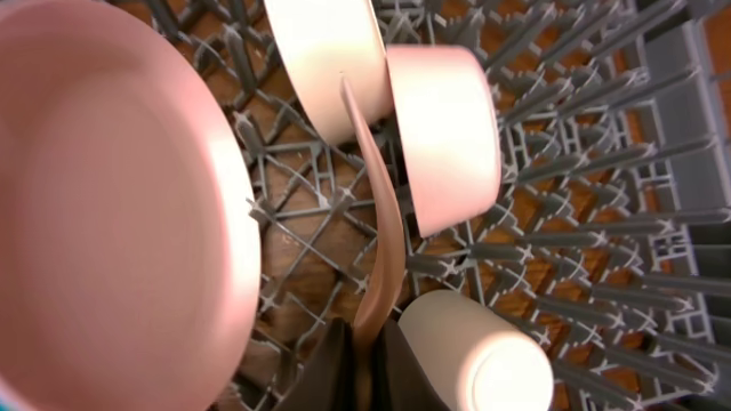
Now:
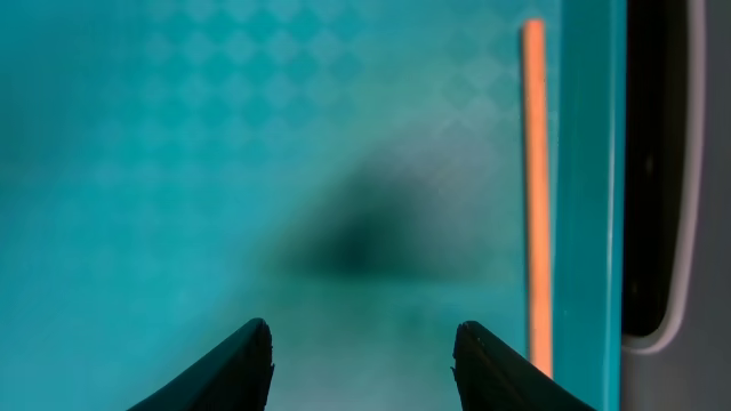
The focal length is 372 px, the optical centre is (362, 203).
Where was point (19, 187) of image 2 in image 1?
out of view
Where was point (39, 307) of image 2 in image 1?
out of view
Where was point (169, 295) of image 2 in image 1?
out of view
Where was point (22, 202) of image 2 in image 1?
out of view
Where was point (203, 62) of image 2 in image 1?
out of view
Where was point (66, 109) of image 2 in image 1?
out of view
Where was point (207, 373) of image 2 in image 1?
on the gripper
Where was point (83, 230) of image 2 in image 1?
out of view
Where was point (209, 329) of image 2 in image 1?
out of view
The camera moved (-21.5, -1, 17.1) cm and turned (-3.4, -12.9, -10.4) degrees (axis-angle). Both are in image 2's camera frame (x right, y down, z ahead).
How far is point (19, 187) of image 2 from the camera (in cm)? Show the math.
Match in image 1: out of view, so can't triangulate
Depth ≈ 15.4 cm
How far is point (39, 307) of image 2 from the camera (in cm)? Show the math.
Match in image 1: out of view, so can't triangulate
Depth ≈ 15.2 cm
